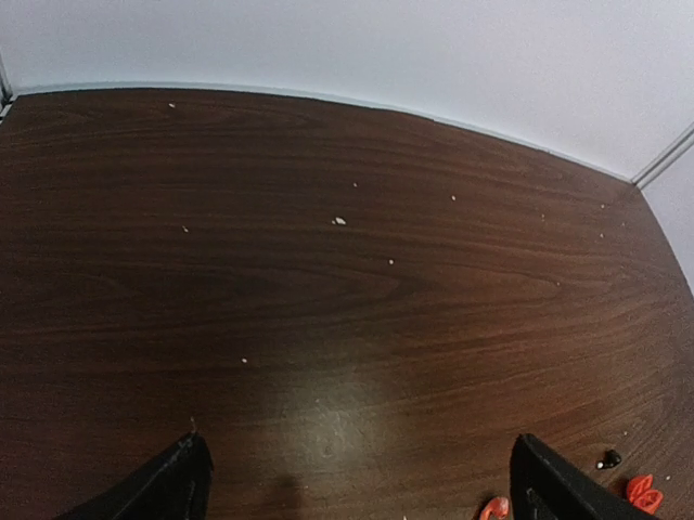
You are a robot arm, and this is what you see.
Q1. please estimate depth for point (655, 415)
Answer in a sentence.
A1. The range from the camera to point (655, 415) is 33.1 centimetres.

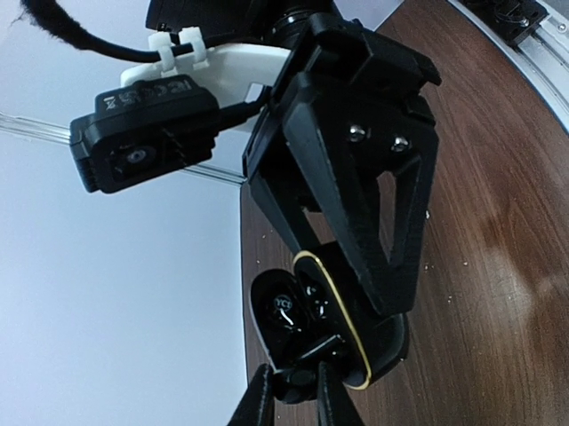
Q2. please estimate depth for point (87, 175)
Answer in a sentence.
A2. The range from the camera to point (87, 175) is 8.7 centimetres.

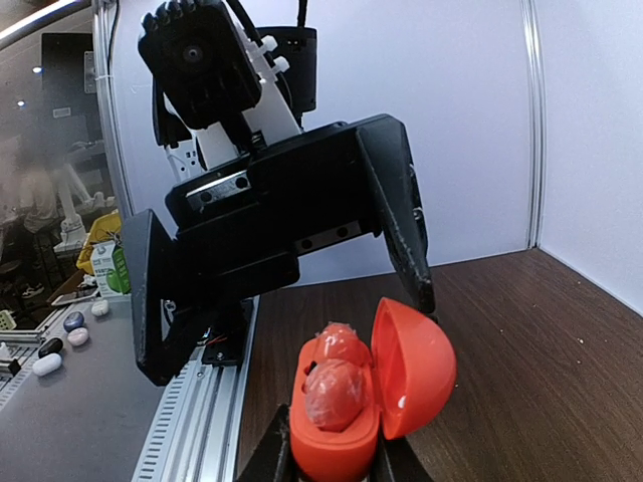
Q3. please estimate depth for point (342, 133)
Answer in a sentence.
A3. The range from the camera to point (342, 133) is 13.8 centimetres.

